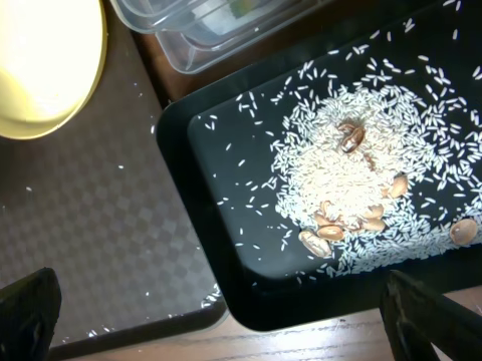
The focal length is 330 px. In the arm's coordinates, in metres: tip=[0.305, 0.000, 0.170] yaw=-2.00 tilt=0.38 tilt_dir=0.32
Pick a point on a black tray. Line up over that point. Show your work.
Black tray: pixel (200, 181)
Going straight down, the gripper lands at: (275, 190)
Gap right in the picture ~ -0.063 m
Gap up in the picture ~ 0.006 m
Picture right, in the arm's axes = (cos(yaw), sin(yaw)) = (cos(-2.00), sin(-2.00)) = (-0.416, -0.909)
Picture up, in the arm's axes = (-sin(yaw), cos(yaw)) = (0.909, -0.416)
Move = gap right * picture right + gap up * picture up = -0.063 * (-0.416, -0.909) + 0.006 * (0.909, -0.416) = (0.032, 0.055) m
Goal = tip + move = (0.305, 0.000) + (0.032, 0.055) = (0.337, 0.055) m
Length of the move = sqrt(0.032**2 + 0.055**2) = 0.064 m
Lined up before the move (within 0.02 m)? 0.064 >= 0.02, so no
